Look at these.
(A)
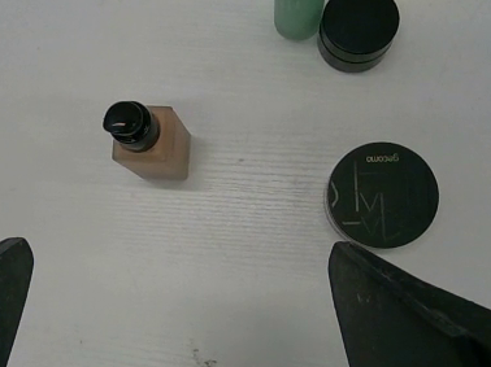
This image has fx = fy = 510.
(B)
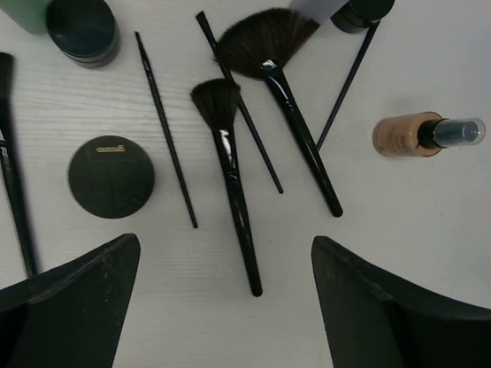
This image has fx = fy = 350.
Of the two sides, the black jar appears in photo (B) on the left.
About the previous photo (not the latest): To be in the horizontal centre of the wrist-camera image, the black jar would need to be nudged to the left.
